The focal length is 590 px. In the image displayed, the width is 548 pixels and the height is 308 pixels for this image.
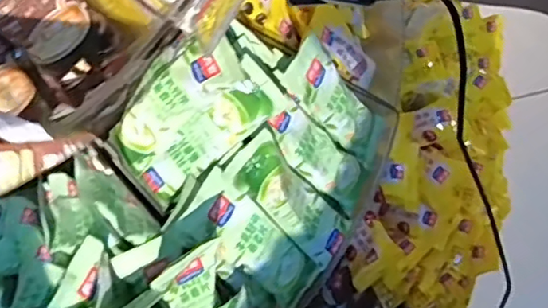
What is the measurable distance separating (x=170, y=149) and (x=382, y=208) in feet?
1.124

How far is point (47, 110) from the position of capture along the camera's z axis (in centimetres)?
39.8

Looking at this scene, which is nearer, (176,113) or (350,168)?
(176,113)

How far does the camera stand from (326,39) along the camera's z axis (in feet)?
2.001

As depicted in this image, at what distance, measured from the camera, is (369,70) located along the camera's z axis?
0.662m

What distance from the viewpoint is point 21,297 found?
1.457 feet

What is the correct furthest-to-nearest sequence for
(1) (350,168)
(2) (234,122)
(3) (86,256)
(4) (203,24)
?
1. (1) (350,168)
2. (2) (234,122)
3. (3) (86,256)
4. (4) (203,24)

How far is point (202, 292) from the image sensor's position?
19.37 inches

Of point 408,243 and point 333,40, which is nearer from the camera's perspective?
point 333,40

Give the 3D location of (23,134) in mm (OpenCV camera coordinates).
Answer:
(-92, -8, 219)

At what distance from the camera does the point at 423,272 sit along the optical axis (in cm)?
72.0

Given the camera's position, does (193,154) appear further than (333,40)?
No

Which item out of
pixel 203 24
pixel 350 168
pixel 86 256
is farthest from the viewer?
pixel 350 168

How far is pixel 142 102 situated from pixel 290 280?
20.8 cm

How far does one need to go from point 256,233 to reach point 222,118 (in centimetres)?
10.6

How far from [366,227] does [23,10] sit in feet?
1.649

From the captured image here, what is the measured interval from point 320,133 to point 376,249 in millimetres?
205

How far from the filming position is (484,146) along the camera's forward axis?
789mm

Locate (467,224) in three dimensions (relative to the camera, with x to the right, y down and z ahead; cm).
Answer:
(24.1, 8.6, 74.0)

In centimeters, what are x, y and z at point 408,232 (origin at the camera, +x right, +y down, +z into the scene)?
(16.6, 9.5, 73.7)

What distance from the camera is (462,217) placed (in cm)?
73.8

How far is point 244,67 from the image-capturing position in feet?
1.668

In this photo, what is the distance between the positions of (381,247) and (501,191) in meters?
0.206
